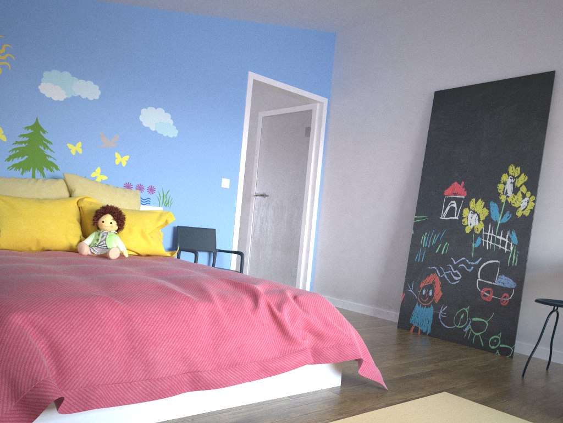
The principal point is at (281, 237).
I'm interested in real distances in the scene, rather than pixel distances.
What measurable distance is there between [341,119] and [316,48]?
0.76m

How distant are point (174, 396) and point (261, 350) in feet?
1.23

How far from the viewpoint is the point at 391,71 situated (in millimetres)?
4543

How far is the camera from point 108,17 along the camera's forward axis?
3610mm

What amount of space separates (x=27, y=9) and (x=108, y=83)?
0.67m

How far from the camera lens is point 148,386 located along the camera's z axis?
163 centimetres

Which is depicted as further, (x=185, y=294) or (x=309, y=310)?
(x=309, y=310)

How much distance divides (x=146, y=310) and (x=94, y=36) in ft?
8.73

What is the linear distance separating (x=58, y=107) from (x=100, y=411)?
2554mm

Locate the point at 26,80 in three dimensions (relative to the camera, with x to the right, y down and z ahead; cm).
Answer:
(-173, -107, 329)

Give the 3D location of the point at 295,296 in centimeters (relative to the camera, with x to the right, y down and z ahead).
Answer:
(6, 27, 224)

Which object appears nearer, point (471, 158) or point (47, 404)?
point (47, 404)

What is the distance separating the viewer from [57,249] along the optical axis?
2849 mm

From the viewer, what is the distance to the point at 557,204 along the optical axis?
11.1ft

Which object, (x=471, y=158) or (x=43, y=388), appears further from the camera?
(x=471, y=158)

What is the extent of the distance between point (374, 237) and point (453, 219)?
907 millimetres

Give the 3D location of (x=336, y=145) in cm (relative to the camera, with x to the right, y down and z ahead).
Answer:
(56, -96, 503)

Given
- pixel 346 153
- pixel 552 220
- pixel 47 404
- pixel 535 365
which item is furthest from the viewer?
pixel 346 153

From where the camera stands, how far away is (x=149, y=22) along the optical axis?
12.5 feet

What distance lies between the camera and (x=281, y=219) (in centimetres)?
541

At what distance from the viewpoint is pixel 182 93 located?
13.3 ft

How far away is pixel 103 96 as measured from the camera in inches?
143

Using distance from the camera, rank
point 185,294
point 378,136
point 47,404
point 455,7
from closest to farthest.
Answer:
point 47,404, point 185,294, point 455,7, point 378,136
